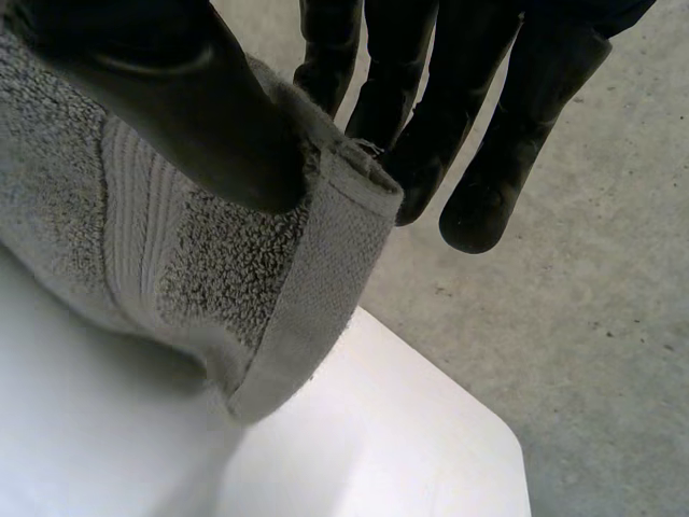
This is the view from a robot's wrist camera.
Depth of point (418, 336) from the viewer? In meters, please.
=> From the viewpoint of this photo, point (418, 336) is 0.706 m away.
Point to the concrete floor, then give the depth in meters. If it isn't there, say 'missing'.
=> (603, 324), 0.614 m
